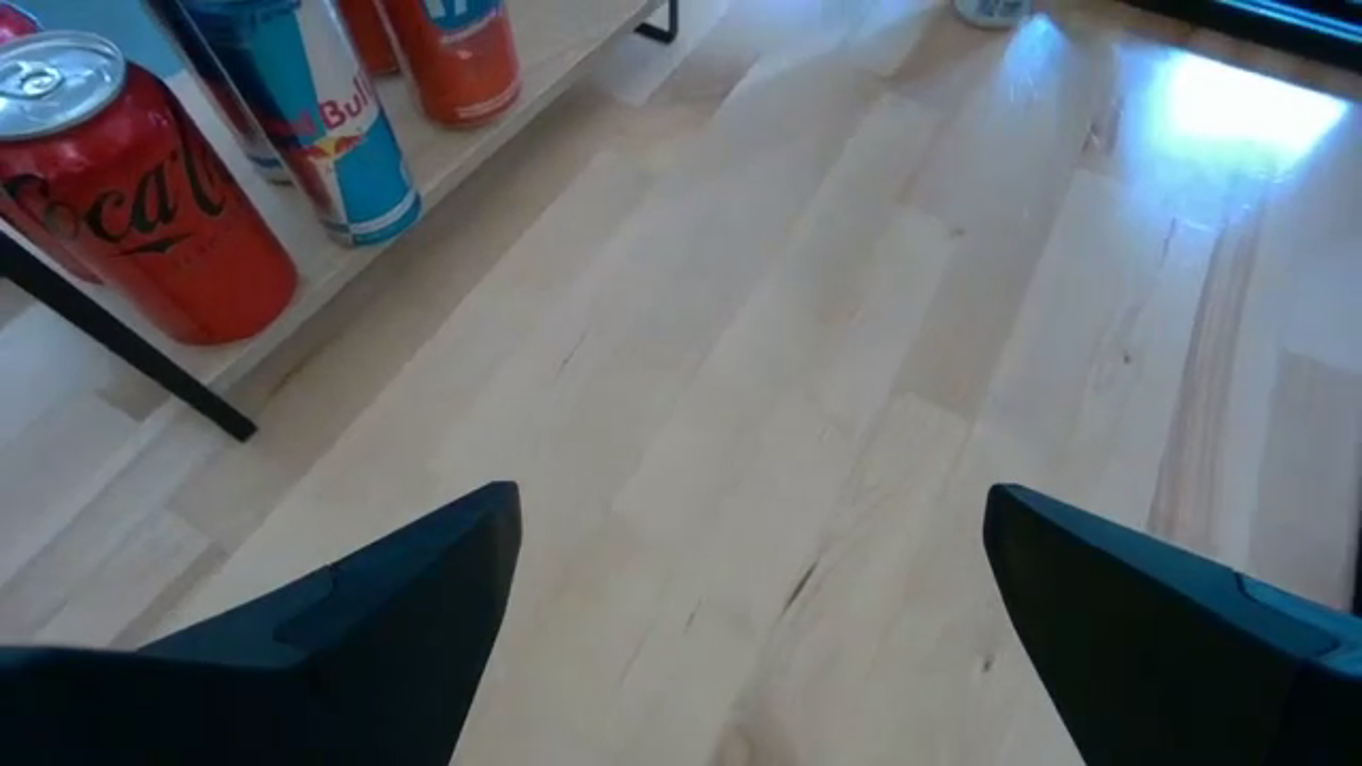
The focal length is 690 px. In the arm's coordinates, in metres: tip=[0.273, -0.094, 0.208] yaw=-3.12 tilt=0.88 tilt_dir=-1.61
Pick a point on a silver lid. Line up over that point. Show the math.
Silver lid: at (64, 67)
Spot straight below the gripper: (677, 689)
Offset right in the image ≈ -0.221 m
Offset up in the image ≈ 0.177 m
Image right, in the arm's axes = (cos(yaw), sin(yaw)) = (cos(-3.12), sin(-3.12)) = (-1.000, -0.022)
Image up, in the arm's axes = (-sin(yaw), cos(yaw)) = (0.022, -1.000)
Move = offset right · image right + offset up · image up = -0.221 · (-1.000, -0.022) + 0.177 · (0.022, -1.000) = (0.225, -0.172) m
Target = tip + move = (0.273, -0.094) + (0.225, -0.172) = (0.498, -0.266) m
Distance to move = √(0.225² + (-0.172)²) = 0.283 m
Lined up to begin with (within 0.02 m)? 0.283 ≥ 0.02, so no
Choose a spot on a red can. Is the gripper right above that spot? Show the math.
Red can: at (452, 32)
Spot straight below the gripper: (677, 689)
Offset right in the image ≈ -0.122 m
Offset up in the image ≈ 0.293 m
Image right, in the arm's axes = (cos(yaw), sin(yaw)) = (cos(-3.12), sin(-3.12)) = (-1.000, -0.022)
Image up, in the arm's axes = (-sin(yaw), cos(yaw)) = (0.022, -1.000)
Move = offset right · image right + offset up · image up = -0.122 · (-1.000, -0.022) + 0.293 · (0.022, -1.000) = (0.128, -0.290) m
Target = tip + move = (0.273, -0.094) + (0.128, -0.290) = (0.401, -0.384) m
Distance to move = √(0.128² + (-0.290)²) = 0.317 m
Lined up (within 0.02 m)? 0.317 ≥ 0.02, so no
